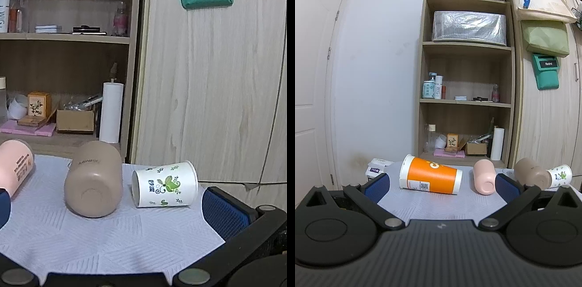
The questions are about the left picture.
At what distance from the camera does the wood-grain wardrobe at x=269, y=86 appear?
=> Estimated at 74.7 centimeters.
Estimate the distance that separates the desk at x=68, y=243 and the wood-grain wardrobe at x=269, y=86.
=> About 65.7 centimeters apart.
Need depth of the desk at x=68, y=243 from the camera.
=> Roughly 32.2 centimeters.
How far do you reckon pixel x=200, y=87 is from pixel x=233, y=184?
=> I'd say 30.2 centimeters.
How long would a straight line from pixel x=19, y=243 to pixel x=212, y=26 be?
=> 63.2 centimeters or so.
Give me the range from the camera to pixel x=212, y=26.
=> Its depth is about 68.3 centimeters.
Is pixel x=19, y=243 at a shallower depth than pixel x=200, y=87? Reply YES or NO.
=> YES
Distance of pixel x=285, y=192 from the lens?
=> Looks like 87.3 centimeters.
